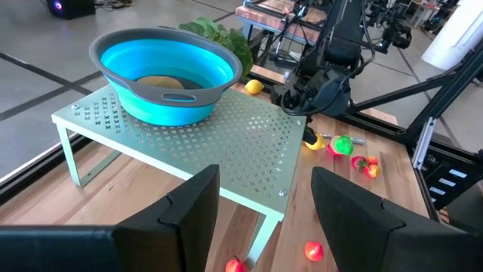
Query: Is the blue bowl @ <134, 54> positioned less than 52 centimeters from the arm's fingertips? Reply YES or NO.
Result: YES
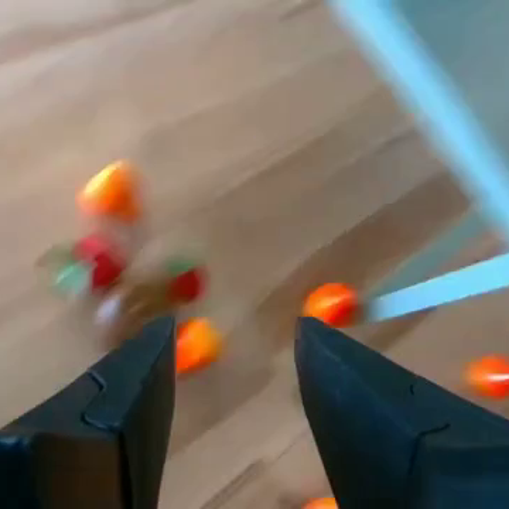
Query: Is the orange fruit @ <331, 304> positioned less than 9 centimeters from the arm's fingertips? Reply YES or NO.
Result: NO
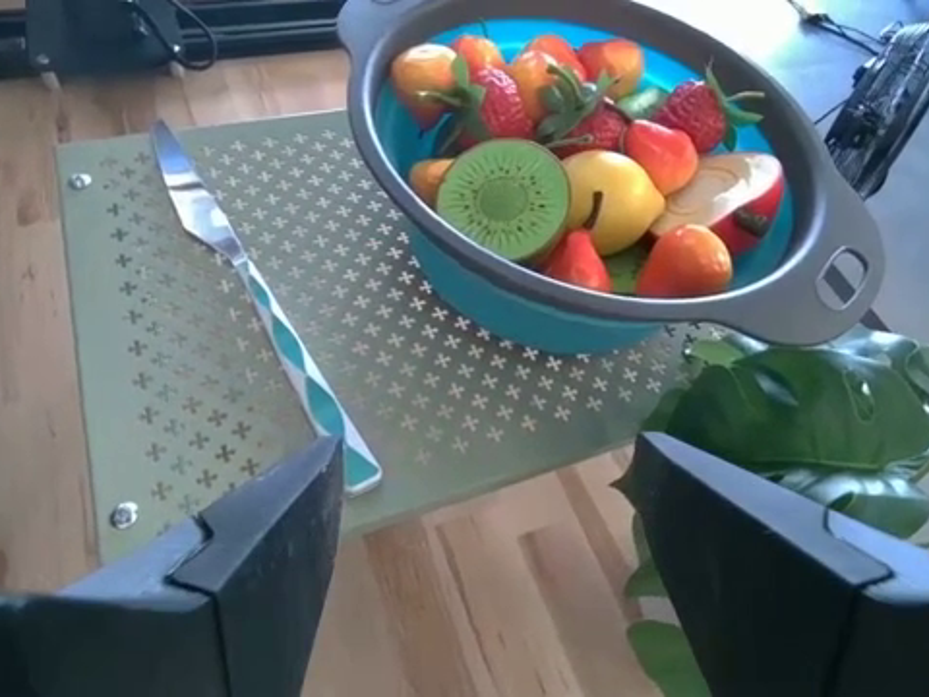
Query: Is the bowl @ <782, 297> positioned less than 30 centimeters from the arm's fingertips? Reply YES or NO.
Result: YES
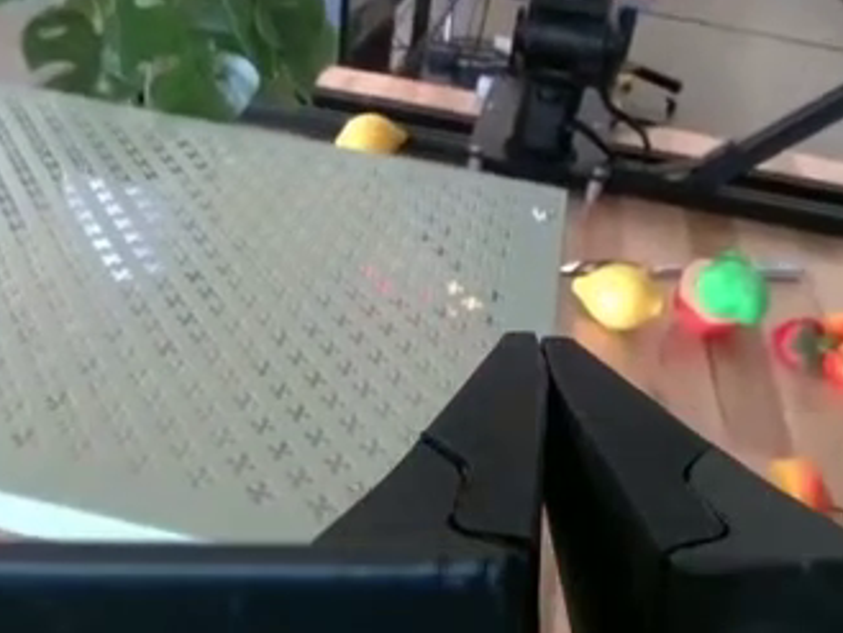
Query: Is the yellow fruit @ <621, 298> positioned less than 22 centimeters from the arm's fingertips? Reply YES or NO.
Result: NO
